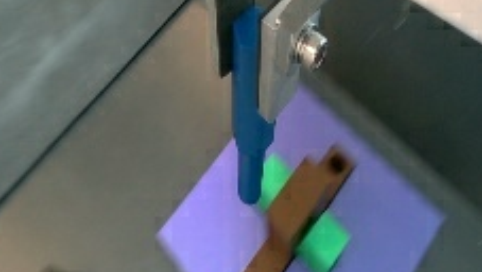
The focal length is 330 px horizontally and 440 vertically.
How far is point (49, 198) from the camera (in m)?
0.485
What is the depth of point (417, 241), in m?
0.357
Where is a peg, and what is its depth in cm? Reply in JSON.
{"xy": [247, 124], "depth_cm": 15.5}
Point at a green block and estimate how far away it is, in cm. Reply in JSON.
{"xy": [328, 249], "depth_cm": 31.3}
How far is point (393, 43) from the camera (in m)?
0.400
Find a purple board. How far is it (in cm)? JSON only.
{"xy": [383, 228], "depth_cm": 36.6}
